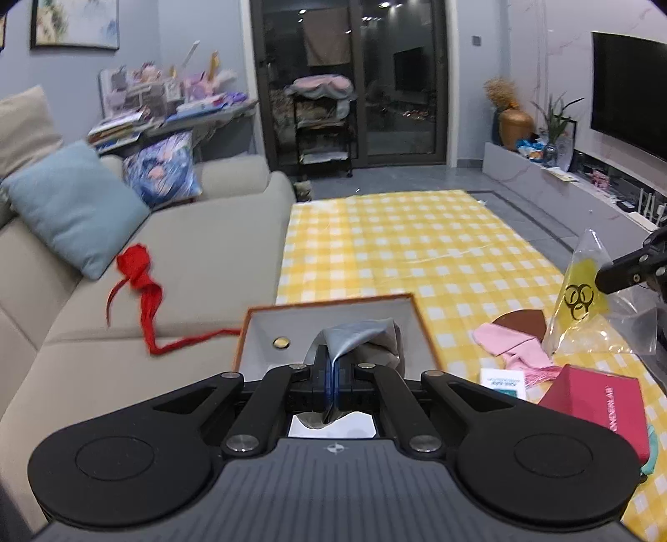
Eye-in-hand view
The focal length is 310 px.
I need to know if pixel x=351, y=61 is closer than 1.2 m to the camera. no
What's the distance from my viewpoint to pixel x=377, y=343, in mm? approx. 138 mm
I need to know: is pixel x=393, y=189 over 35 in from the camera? yes
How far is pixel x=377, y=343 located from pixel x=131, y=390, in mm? approx. 452 mm
